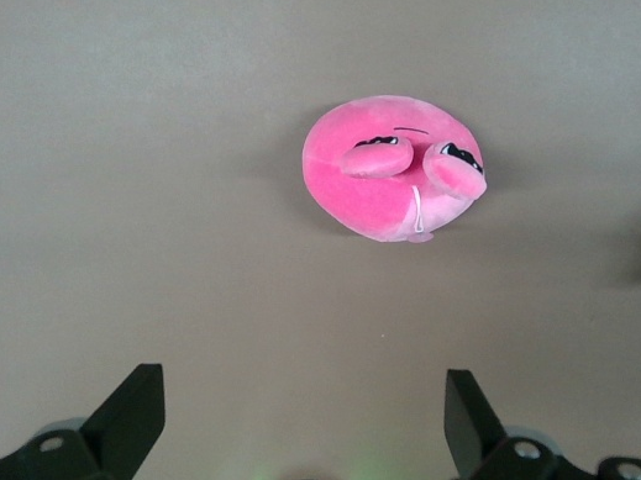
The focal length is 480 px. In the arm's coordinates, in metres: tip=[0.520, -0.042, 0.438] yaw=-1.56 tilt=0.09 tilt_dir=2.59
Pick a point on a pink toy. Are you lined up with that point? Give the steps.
Pink toy: pixel (393, 164)
Going straight down, the gripper lands at: (343, 213)
Error right in the picture ≈ 0.048 m
Error up in the picture ≈ 0.067 m
Picture right, in the arm's axes = (cos(yaw), sin(yaw)) = (cos(-1.56), sin(-1.56)) = (0.011, -1.000)
Picture up, in the arm's axes = (-sin(yaw), cos(yaw)) = (1.000, 0.011)
Move = error right × picture right + error up × picture up = 0.048 × (0.011, -1.000) + 0.067 × (1.000, 0.011) = (0.068, -0.047) m
Goal = tip + move = (0.520, -0.042) + (0.068, -0.047) = (0.588, -0.089) m
Distance to move = √(0.068² + (-0.047)²) = 0.083 m
Lined up (within 0.02 m)? 0.083 ≥ 0.02, so no
